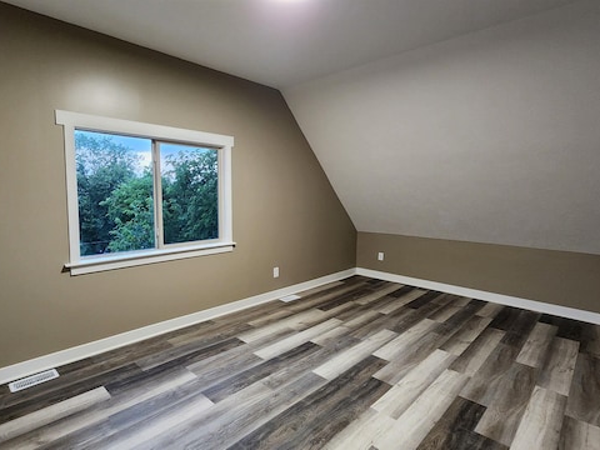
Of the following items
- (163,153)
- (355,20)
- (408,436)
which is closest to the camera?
(408,436)

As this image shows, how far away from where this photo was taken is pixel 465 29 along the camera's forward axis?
96.0 inches

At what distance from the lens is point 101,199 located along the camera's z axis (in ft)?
8.54

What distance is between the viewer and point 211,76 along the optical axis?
10.4ft

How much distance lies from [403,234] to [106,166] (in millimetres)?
3926

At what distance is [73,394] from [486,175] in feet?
13.1

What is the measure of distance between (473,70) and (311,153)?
6.75ft

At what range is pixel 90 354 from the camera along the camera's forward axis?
249cm

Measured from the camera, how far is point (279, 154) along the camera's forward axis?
393 centimetres

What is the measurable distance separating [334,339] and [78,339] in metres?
2.12

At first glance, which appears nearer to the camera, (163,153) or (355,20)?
(355,20)

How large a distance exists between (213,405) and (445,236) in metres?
3.70

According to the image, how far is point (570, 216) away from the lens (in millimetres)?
3506

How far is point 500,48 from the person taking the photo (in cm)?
253

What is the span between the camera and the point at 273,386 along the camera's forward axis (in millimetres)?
2240

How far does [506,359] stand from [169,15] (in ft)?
11.8

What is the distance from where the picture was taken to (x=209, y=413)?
1.94 metres

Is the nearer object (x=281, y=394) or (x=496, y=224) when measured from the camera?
(x=281, y=394)

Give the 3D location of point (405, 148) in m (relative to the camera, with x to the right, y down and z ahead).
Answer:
(1.11, -0.82, 3.66)

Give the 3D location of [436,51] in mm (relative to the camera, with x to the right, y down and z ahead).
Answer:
(1059, -1362, 2712)

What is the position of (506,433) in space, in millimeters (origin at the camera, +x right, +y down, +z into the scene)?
(1129, 1151, 1944)

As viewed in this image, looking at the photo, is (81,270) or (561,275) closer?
(81,270)

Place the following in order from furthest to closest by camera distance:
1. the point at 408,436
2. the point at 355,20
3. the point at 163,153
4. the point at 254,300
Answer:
the point at 254,300
the point at 163,153
the point at 355,20
the point at 408,436
